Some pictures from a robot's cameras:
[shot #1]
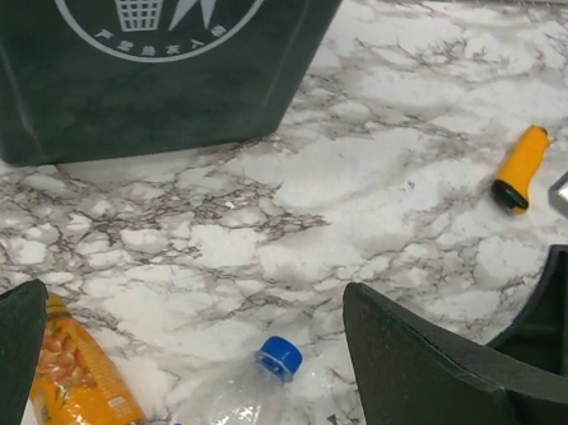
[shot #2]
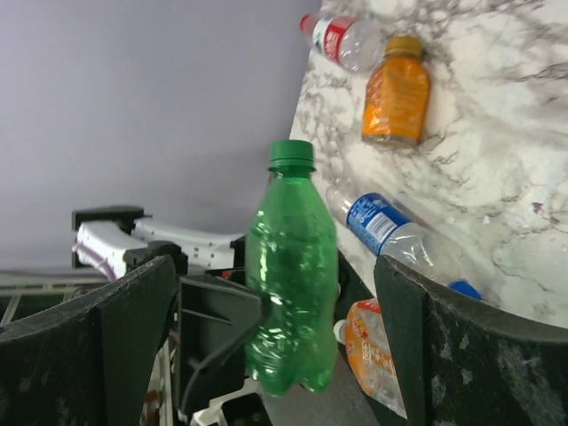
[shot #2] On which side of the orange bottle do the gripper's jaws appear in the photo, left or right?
left

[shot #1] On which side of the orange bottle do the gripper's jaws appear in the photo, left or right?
right

